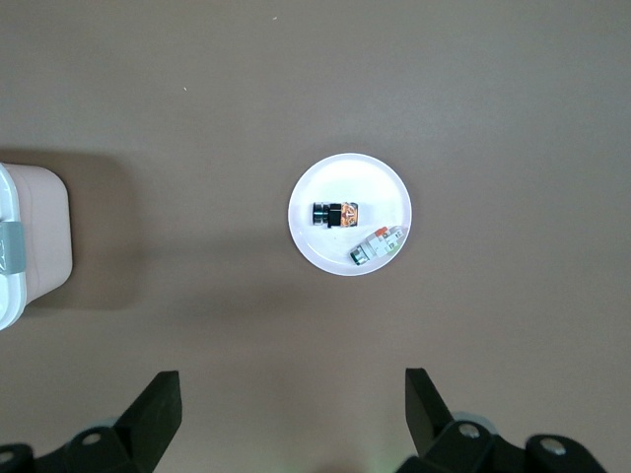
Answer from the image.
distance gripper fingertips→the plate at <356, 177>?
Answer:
Looks like 17.5 inches.
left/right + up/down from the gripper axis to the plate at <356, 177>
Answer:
The gripper should go 2.9 inches to the right and 4.0 inches up.
